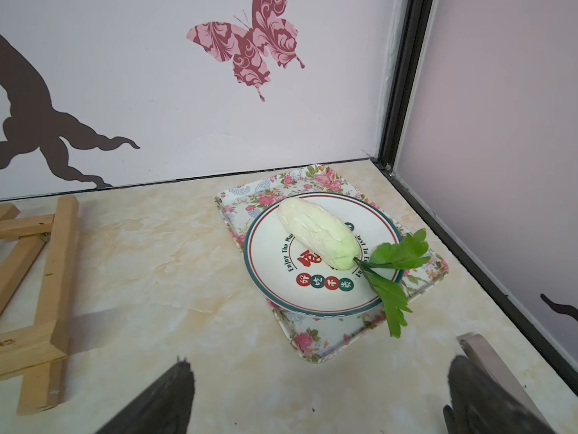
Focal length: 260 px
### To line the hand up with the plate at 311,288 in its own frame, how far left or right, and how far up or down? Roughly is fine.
1 cm left, 11 cm down

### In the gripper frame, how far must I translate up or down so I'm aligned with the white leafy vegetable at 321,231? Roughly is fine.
6 cm down

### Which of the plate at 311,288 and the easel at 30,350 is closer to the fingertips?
the plate

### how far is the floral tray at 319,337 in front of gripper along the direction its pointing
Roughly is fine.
13 cm

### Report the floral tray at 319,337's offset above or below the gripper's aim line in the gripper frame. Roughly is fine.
13 cm down

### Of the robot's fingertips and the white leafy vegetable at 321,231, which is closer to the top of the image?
the white leafy vegetable at 321,231

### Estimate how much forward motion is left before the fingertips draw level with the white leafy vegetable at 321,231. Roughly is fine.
22 cm

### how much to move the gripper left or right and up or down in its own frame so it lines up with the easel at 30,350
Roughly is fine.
23 cm left, 9 cm down

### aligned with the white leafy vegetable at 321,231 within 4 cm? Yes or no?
no

